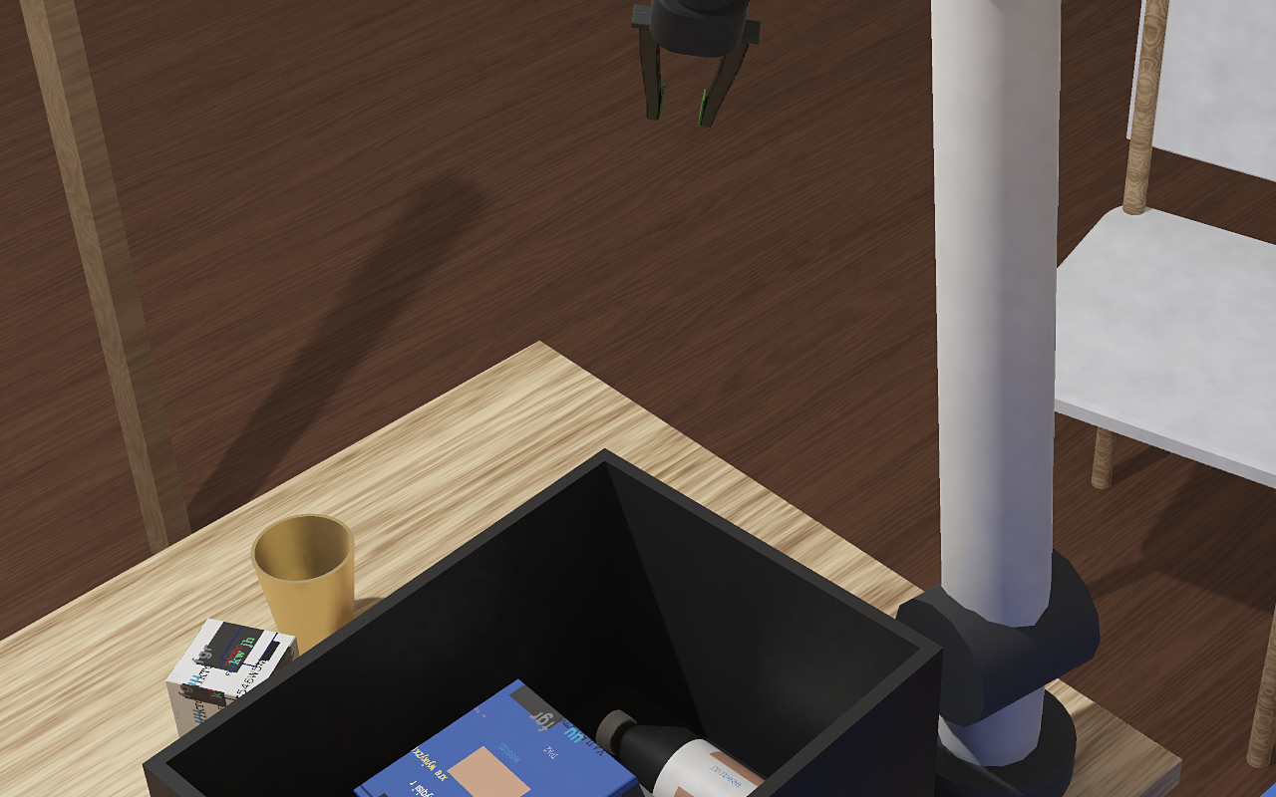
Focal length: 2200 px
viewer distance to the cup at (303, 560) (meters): 1.7
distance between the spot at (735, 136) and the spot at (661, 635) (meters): 2.4
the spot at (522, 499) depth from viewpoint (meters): 1.8
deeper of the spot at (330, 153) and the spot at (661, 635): spot at (330, 153)
